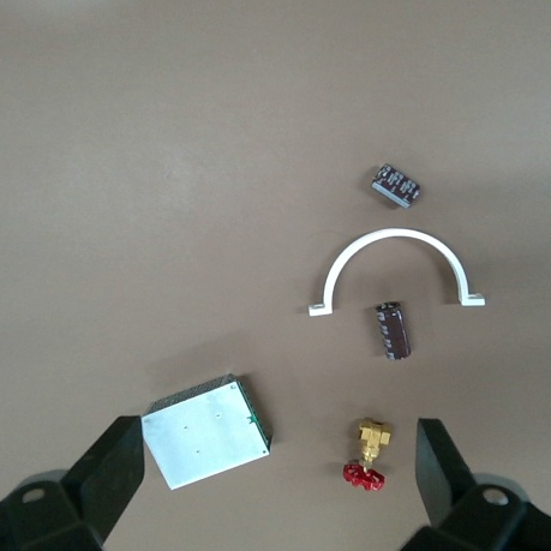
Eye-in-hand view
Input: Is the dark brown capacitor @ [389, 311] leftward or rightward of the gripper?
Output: right
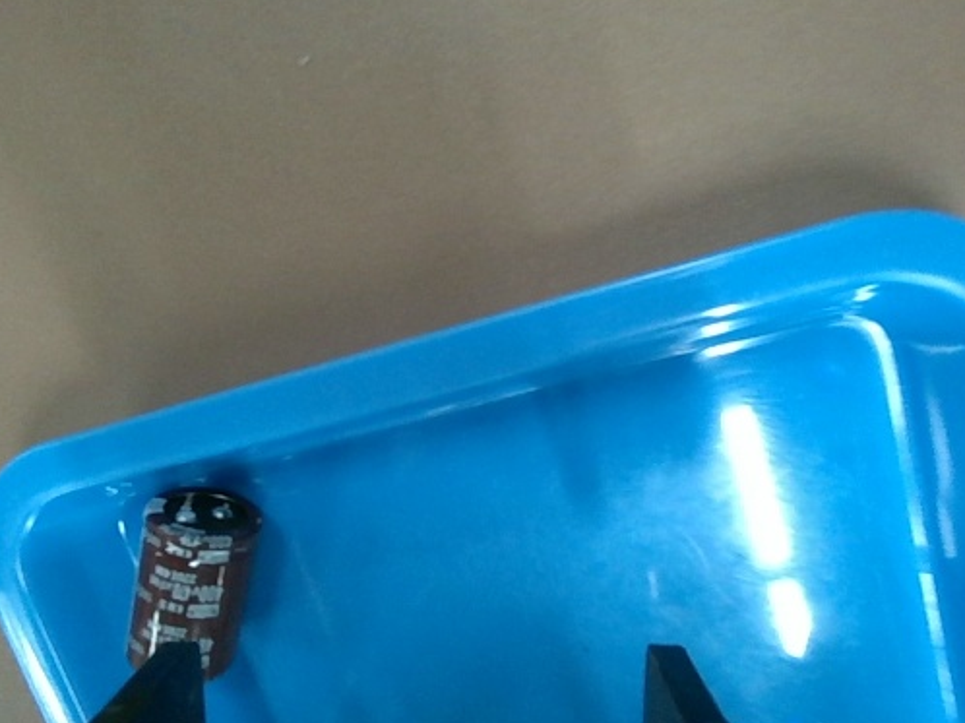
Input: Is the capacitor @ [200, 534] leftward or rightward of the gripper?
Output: left
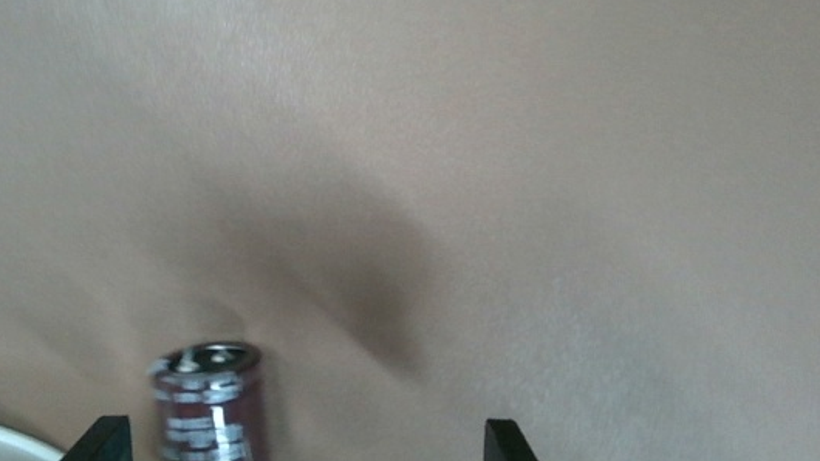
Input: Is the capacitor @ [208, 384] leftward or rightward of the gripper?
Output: left
